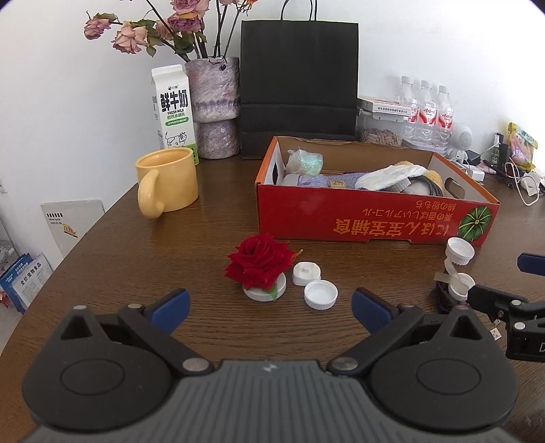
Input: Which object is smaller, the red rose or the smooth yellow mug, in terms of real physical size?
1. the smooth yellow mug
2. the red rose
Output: 2
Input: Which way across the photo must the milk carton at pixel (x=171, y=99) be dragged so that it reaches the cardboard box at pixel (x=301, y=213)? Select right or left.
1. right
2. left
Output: 1
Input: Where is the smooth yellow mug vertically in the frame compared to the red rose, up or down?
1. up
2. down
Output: 1
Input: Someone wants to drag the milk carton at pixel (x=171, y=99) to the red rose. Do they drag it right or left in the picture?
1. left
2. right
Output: 2
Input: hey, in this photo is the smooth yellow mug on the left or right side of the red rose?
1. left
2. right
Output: 1
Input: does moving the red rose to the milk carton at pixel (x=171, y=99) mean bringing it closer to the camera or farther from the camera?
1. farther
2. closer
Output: 1
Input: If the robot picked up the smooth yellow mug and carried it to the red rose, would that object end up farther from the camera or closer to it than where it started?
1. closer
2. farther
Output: 1
